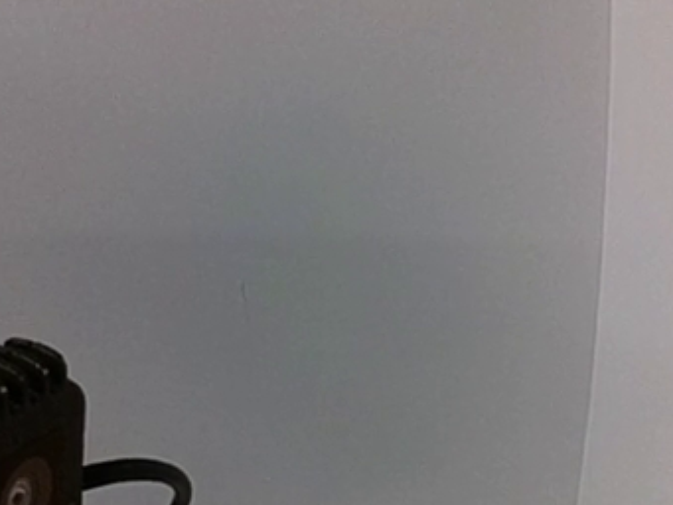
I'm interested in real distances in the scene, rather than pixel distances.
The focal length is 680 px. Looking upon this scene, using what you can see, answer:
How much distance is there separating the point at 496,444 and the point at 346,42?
15.40 inches

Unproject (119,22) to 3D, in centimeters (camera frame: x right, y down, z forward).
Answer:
(-14.3, -15.2, 41.6)

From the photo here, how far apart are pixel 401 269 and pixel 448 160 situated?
103mm

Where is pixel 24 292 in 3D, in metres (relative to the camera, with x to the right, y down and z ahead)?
(-0.194, 0.021, 0.393)

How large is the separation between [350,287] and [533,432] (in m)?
0.27

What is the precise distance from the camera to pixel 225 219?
0.47m

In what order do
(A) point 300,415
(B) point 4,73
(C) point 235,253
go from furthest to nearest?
1. (A) point 300,415
2. (C) point 235,253
3. (B) point 4,73

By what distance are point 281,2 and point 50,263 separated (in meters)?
0.24

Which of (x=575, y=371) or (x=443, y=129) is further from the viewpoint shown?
(x=575, y=371)

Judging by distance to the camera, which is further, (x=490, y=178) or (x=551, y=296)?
(x=551, y=296)

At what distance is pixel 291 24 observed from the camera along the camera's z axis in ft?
1.58

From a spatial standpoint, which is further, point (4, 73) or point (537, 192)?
point (537, 192)

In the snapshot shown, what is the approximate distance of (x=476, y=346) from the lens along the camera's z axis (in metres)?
0.60

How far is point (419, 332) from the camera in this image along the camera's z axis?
22.09 inches

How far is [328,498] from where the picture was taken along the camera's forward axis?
0.52 metres

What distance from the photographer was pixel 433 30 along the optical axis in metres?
0.55

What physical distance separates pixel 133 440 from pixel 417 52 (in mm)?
372

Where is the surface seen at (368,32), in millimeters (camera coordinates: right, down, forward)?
(23, -174, 518)

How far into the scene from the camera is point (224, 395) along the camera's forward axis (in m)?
0.47

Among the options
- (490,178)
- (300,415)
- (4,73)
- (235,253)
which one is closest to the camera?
(4,73)

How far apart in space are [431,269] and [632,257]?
0.802ft

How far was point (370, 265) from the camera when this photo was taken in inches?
20.92

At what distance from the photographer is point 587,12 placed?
0.66 metres
